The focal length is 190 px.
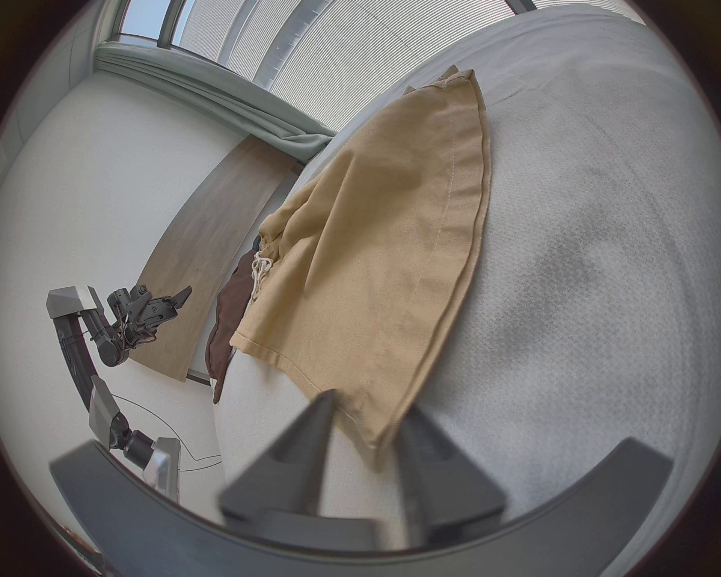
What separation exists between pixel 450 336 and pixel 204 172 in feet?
4.59

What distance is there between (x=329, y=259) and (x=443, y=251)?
0.327 ft

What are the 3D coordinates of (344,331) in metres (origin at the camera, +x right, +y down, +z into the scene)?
(-0.010, 0.027, 0.120)

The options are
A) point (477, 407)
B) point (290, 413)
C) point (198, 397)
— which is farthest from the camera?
point (198, 397)

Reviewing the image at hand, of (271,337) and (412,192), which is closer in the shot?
(412,192)

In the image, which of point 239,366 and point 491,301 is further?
point 239,366

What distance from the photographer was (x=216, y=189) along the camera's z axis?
0.86m

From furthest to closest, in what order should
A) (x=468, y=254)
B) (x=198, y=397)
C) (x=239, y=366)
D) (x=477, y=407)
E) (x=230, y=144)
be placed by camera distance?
(x=230, y=144) > (x=198, y=397) > (x=239, y=366) > (x=468, y=254) > (x=477, y=407)

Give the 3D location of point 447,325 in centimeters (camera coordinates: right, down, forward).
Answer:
(3.3, 1.4, 6.8)

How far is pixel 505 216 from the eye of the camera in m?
0.07

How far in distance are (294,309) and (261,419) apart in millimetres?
120

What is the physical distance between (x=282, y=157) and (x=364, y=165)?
1.41m

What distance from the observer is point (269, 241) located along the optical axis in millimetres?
363

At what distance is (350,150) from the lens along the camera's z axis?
0.12 metres

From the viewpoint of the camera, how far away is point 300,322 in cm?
17.5

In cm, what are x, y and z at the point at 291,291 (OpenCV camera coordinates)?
(-7.1, 0.3, 19.6)

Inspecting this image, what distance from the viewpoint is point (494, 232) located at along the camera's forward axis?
6.7 centimetres

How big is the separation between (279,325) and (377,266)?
0.398ft

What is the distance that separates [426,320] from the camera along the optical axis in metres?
0.08

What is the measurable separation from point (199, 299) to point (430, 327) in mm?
1038

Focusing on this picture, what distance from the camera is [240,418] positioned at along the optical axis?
0.691 feet

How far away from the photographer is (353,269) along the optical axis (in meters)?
0.14
